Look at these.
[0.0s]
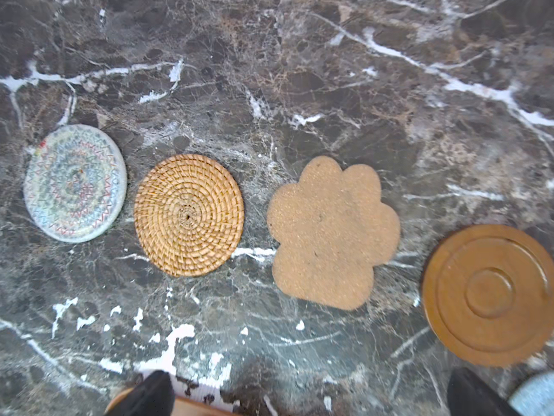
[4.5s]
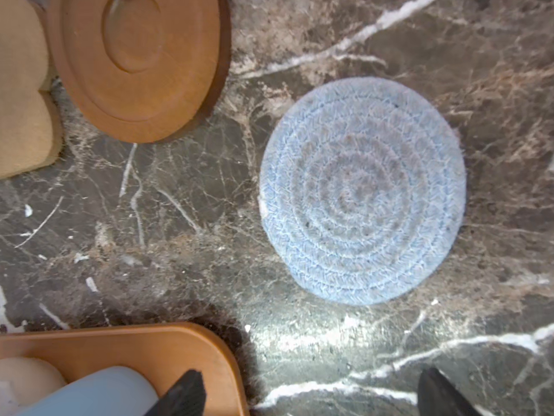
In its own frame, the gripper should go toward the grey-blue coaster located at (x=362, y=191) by 2.9 cm to the right and 3.5 cm up.
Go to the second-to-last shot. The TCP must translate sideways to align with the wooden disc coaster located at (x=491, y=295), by 15.4 cm to the right.
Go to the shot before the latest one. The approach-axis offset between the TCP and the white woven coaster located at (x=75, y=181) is 20.4 cm.
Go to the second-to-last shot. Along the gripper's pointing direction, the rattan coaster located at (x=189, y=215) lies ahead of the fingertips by 18.2 cm.
